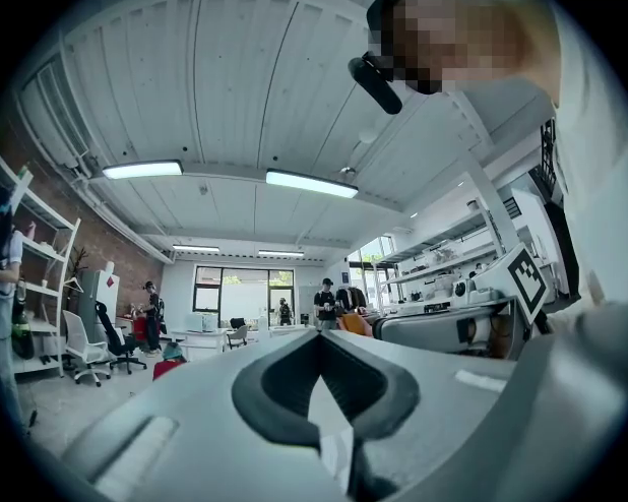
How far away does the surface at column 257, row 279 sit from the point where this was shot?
roughly 5198 millimeters
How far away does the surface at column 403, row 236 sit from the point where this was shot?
roughly 8482 millimeters
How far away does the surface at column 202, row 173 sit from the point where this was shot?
roughly 1575 millimeters
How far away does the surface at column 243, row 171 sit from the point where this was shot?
roughly 1796 millimeters
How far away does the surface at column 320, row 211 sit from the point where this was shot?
roughly 3024 millimeters
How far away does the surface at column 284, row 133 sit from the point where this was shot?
roughly 1476 millimeters
